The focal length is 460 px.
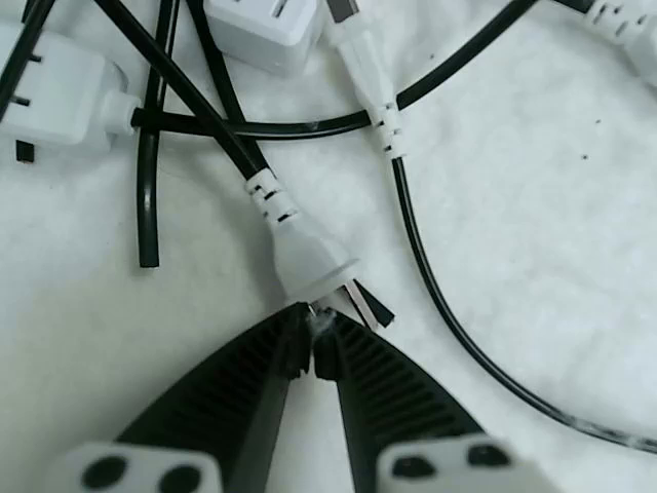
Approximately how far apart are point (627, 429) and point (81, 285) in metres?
0.162

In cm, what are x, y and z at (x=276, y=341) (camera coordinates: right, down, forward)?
(-1.1, 2.4, 11.0)

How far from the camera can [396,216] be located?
0.139 meters

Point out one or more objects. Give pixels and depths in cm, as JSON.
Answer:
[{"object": "white plug", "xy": [305, 256], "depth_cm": 12.5}]

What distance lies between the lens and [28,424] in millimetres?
135

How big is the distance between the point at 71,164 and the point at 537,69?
0.475 feet

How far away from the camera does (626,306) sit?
134 mm

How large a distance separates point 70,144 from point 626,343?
0.537 feet

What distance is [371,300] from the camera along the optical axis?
0.440ft

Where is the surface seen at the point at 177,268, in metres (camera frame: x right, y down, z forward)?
(-0.043, 0.008, 0.139)

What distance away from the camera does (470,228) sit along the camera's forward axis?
0.138 m

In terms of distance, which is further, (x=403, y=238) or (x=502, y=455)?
(x=403, y=238)

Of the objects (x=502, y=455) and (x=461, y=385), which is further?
(x=461, y=385)

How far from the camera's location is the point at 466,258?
0.137 meters

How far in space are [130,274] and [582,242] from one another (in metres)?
0.133

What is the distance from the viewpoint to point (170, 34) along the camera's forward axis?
14.2 cm

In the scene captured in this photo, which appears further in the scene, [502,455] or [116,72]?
[116,72]

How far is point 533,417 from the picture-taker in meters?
0.131
